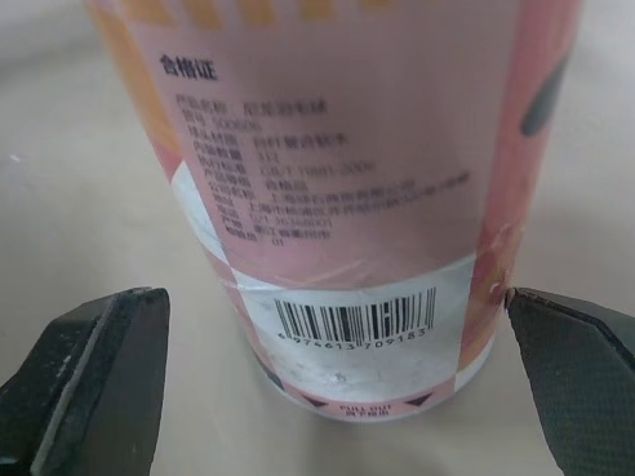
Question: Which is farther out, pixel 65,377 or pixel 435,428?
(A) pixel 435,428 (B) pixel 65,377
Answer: A

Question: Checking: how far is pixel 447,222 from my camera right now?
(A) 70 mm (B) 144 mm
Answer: A

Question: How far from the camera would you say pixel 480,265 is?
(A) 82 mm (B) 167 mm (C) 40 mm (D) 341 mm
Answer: A

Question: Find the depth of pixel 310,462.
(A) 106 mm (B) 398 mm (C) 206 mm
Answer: A

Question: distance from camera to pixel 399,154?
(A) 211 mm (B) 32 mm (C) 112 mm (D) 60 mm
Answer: D

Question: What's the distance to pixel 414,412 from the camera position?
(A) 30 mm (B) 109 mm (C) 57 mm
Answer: B

